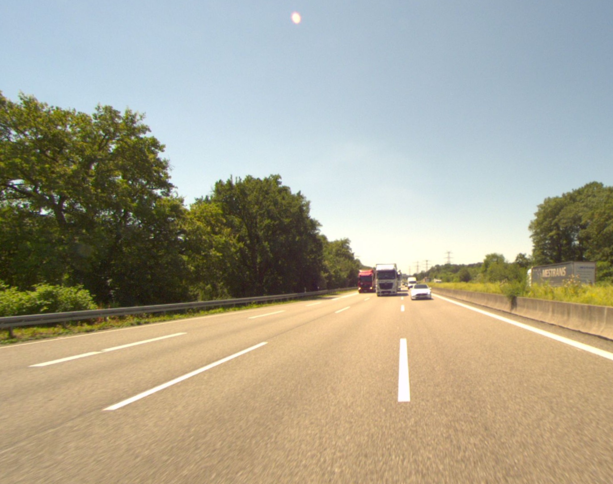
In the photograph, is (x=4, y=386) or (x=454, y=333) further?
(x=454, y=333)

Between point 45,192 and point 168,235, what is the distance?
7.79m

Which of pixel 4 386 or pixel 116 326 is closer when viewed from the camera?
pixel 4 386

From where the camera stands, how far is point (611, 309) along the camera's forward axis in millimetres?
8770

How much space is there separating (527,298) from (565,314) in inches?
189

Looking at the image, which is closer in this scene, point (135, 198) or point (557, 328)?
point (557, 328)

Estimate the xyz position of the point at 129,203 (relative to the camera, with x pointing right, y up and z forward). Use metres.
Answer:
(-10.88, 2.24, 30.96)

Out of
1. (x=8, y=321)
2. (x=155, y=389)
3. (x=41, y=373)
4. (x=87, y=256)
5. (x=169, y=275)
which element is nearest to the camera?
(x=155, y=389)

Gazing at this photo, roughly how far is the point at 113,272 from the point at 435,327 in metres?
23.7

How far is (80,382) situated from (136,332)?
953 cm

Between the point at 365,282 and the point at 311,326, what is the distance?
5252 cm

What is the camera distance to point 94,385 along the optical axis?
8.14 m

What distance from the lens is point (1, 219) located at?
3262cm

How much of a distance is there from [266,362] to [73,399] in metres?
3.33

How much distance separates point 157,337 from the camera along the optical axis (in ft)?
50.9

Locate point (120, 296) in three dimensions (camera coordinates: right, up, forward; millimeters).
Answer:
(-10906, -3621, 28829)

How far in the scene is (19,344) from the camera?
1497 centimetres

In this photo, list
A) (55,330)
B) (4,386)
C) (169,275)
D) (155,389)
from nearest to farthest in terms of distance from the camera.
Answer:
(155,389) < (4,386) < (55,330) < (169,275)

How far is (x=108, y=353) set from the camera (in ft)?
39.6

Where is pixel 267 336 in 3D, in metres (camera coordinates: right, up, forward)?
(-1.13, -3.14, 13.89)

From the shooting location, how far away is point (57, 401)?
7.10m

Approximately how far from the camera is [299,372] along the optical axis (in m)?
7.92

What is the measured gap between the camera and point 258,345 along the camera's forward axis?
39.0 ft
